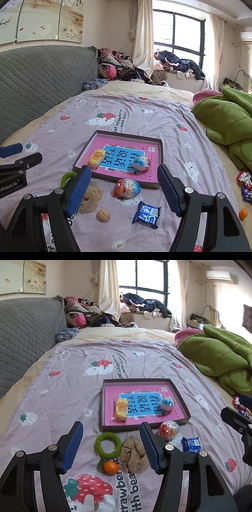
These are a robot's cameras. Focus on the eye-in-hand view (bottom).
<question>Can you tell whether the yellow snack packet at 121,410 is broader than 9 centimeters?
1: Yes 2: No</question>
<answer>2</answer>
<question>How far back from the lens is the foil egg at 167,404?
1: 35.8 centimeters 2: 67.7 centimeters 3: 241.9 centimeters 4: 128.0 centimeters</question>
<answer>1</answer>
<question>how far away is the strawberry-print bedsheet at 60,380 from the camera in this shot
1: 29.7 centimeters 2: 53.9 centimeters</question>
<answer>2</answer>
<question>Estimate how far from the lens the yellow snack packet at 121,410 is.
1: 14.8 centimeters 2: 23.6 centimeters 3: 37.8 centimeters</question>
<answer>3</answer>
